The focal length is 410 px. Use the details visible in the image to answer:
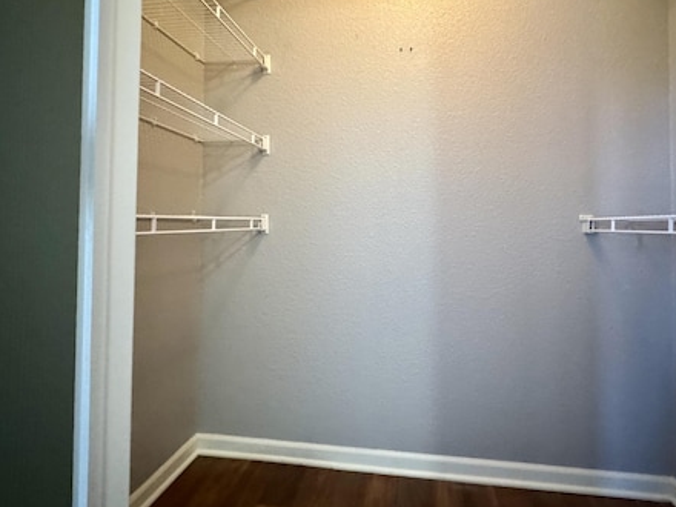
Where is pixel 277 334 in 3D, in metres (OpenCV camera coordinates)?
(-0.25, 0.32, 1.74)

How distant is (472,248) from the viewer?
156 cm

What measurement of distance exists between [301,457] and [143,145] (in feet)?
4.38

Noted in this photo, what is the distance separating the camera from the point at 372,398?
1.69 m

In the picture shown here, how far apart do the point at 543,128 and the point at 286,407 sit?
1505mm

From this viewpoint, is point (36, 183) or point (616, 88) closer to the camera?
point (36, 183)

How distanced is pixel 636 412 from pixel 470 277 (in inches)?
29.3

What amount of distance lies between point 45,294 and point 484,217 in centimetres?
141

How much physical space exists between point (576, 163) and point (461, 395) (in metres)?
0.98

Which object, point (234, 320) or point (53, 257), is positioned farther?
point (234, 320)

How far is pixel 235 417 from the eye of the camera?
179cm

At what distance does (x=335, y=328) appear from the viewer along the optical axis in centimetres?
170

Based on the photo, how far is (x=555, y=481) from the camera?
1557mm

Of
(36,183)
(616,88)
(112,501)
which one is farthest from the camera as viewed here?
(616,88)

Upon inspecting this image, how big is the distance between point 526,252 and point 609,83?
0.70 m

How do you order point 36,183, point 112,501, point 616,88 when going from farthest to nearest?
1. point 616,88
2. point 112,501
3. point 36,183

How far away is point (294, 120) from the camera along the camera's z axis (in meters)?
1.66

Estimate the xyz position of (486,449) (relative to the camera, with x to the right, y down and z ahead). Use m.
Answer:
(0.57, 0.74, 1.61)

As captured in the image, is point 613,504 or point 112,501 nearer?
point 112,501

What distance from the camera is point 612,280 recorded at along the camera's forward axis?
4.84 feet

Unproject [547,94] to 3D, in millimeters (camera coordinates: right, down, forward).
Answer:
(798, -607, 1462)

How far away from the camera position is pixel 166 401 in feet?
5.30

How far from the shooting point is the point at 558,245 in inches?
59.2
